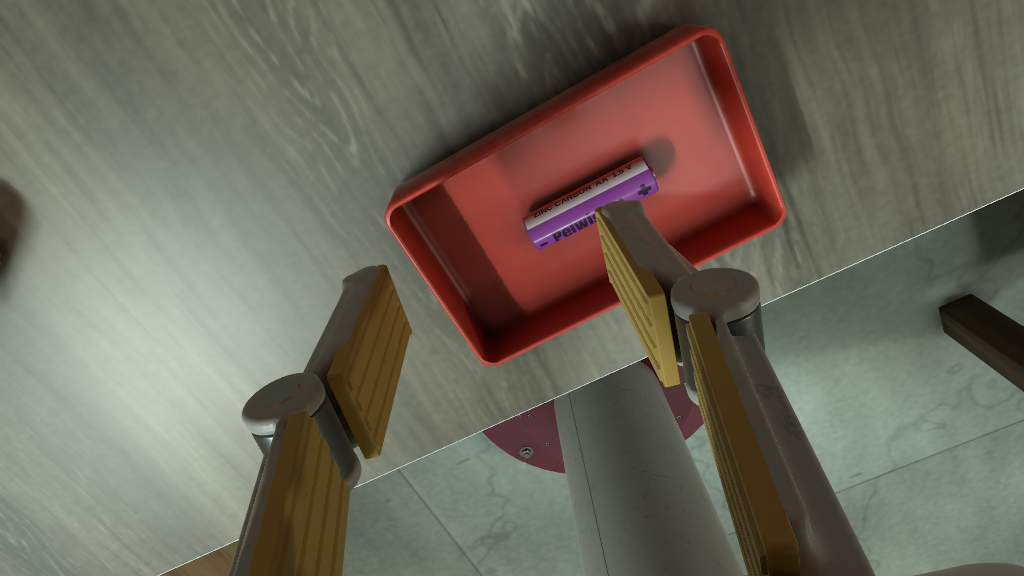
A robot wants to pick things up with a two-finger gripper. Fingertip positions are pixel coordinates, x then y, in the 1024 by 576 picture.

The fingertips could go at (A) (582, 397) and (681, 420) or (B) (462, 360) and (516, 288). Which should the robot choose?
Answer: B

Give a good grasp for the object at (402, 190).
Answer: [[523, 90], [630, 294]]

